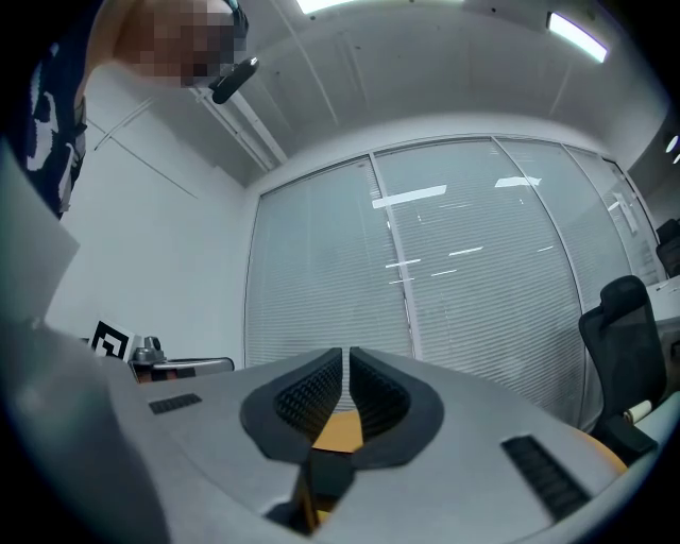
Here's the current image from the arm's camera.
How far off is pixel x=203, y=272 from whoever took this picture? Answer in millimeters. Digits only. 969
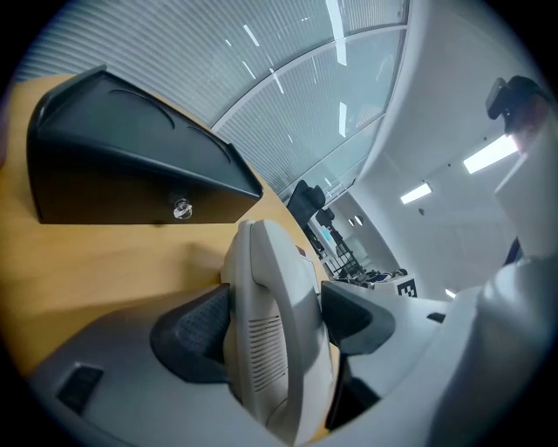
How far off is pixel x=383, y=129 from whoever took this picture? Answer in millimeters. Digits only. 1469
